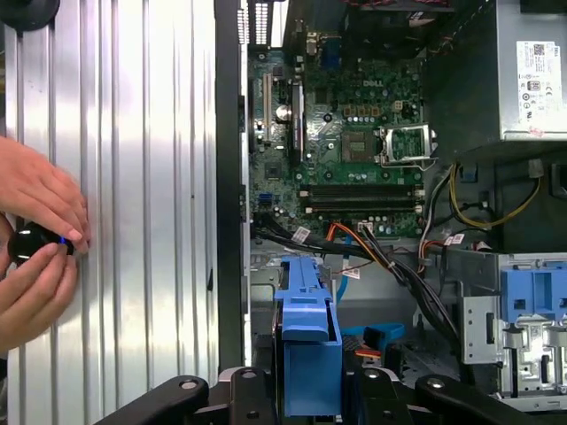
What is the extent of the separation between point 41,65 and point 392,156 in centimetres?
47.2

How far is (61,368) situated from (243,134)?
397 mm

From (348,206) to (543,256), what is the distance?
206 mm

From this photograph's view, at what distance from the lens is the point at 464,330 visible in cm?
31.5

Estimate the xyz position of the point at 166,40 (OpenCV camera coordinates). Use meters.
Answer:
(-0.152, -0.234, 0.464)

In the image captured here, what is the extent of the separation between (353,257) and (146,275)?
26.6cm

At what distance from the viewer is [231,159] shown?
0.291m

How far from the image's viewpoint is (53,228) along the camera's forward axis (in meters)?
0.389

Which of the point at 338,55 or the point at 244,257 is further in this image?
the point at 338,55

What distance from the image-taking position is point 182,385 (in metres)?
0.105

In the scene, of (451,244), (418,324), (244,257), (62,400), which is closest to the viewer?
(244,257)

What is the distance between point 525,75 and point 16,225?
56.5cm

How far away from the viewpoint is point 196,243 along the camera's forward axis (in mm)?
462

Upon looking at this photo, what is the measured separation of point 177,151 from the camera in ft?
1.517

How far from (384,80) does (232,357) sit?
38.3 centimetres

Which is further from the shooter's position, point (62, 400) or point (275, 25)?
point (62, 400)

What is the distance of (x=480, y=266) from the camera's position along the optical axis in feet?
1.132

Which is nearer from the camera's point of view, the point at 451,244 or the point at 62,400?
the point at 451,244

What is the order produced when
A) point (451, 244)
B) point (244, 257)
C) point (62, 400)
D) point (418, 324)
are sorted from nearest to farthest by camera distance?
point (244, 257)
point (451, 244)
point (418, 324)
point (62, 400)

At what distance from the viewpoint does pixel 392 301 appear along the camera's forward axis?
0.476m

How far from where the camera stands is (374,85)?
45.8 centimetres

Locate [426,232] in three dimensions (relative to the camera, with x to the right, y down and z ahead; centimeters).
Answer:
(18.7, 2.1, 45.2)

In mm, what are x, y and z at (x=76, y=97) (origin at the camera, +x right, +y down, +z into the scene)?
(-268, -155, 456)
